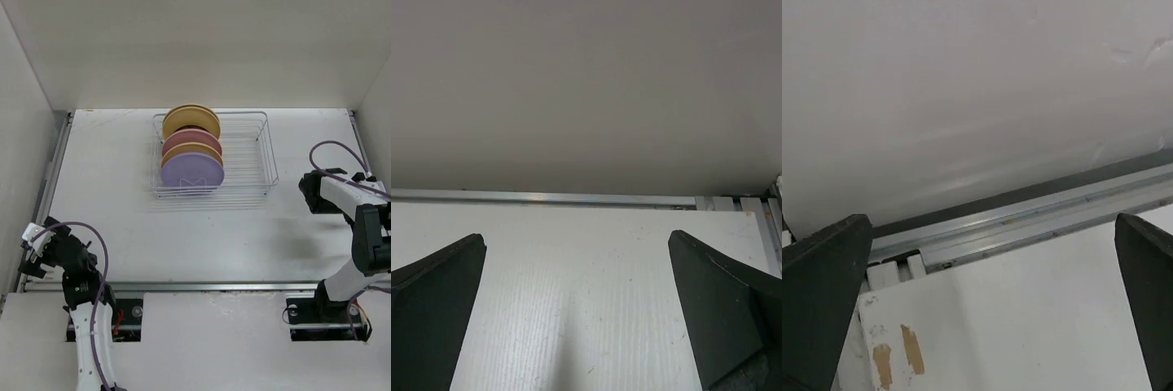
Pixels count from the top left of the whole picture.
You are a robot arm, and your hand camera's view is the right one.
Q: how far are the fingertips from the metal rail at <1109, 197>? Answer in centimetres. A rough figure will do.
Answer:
24
